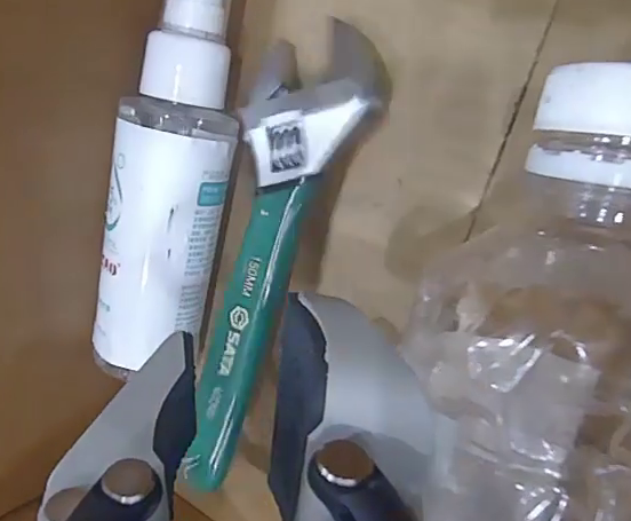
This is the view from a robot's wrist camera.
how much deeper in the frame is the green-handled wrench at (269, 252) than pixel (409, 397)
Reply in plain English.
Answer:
Roughly 7.8 centimetres farther from the camera.
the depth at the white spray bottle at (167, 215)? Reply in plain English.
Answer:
It's about 17.3 centimetres away.
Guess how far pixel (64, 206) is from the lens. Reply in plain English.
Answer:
17.5 centimetres from the camera.
